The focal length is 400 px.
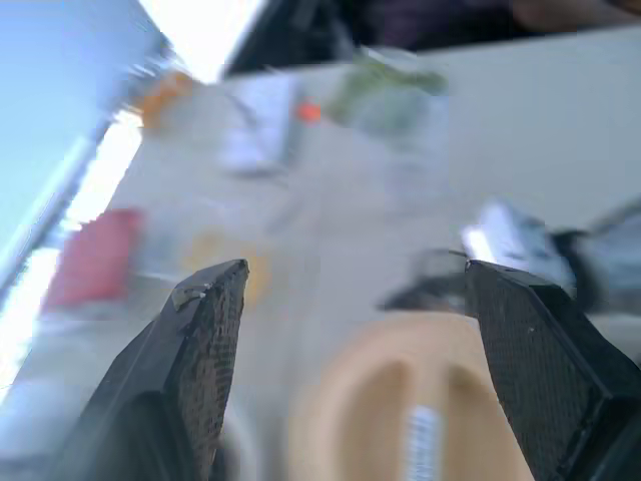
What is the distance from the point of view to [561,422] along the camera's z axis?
0.209 ft

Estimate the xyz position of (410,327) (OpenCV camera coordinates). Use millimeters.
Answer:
(50, 47, 215)

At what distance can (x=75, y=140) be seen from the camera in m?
0.752

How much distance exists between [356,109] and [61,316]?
0.457 m

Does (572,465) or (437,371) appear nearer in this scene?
(572,465)

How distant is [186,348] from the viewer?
63 mm

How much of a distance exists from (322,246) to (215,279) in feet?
1.258

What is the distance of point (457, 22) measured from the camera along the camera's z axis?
813mm

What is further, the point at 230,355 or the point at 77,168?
the point at 77,168

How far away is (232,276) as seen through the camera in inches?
3.62

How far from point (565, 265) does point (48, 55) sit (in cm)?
85.2

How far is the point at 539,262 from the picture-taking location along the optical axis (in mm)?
239

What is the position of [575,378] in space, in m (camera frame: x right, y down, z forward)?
(0.040, 0.021, 0.060)

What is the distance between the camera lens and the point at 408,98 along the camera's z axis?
1.711ft

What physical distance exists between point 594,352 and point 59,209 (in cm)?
84.6

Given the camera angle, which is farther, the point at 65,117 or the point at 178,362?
the point at 65,117

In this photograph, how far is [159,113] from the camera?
2.206 feet
